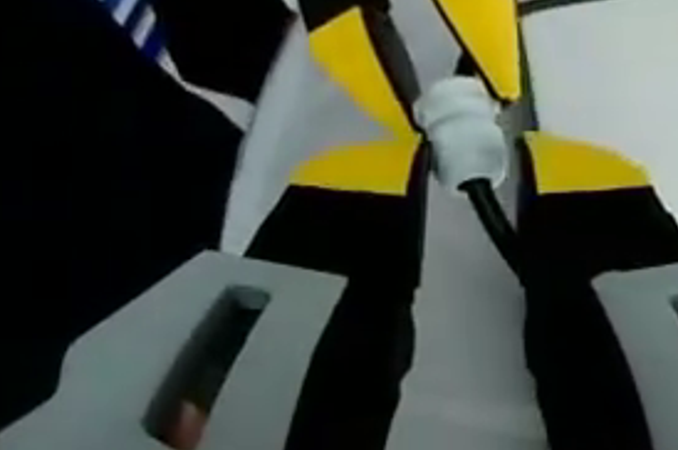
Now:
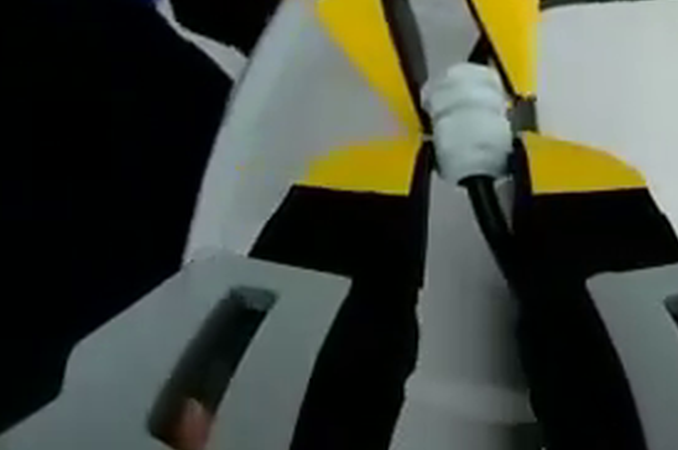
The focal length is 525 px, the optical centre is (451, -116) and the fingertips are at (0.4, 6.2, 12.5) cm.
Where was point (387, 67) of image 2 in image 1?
[377, 90]
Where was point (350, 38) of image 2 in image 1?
[341, 68]
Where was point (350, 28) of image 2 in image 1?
[340, 59]
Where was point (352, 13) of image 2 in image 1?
[341, 44]
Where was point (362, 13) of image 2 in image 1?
[350, 43]
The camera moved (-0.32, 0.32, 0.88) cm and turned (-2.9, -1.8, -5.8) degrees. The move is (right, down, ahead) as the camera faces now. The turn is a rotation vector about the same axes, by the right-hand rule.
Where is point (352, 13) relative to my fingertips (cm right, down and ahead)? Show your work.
Same point in image 1: (341, 44)
Lens distortion: small
Corrected for the turn = (341, 44) rotated by (2.9, 1.8, 5.8) degrees = (346, 4)
Parallax in y = 4 − 13 = -9 px, too small to triangulate
Depth ≈ 14.5 cm
Right of the camera ≈ -2.8 cm
Down from the camera ≈ 3.7 cm
From the fingertips = (right, down, depth) − fingertips = (-2.8, 3.7, 14.5) − (0.4, 6.2, 12.5) = (-3.2, -2.5, 2.0) cm
If I closed now, would that point be between the fingertips? no
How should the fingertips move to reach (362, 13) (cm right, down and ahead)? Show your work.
Same point in image 1: (350, 43)
Lens distortion: small
Corrected for the turn = (350, 43) rotated by (2.9, 1.8, 5.8) degrees = (354, 4)
Parallax in y = 4 − 13 = -9 px, too small to triangulate
Depth ≈ 14.4 cm
Right of the camera ≈ -2.5 cm
Down from the camera ≈ 3.7 cm
From the fingertips = (right, down, depth) − fingertips = (-2.5, 3.7, 14.4) − (0.4, 6.2, 12.5) = (-2.9, -2.5, 1.9) cm
If I closed now, would that point be between the fingertips? no
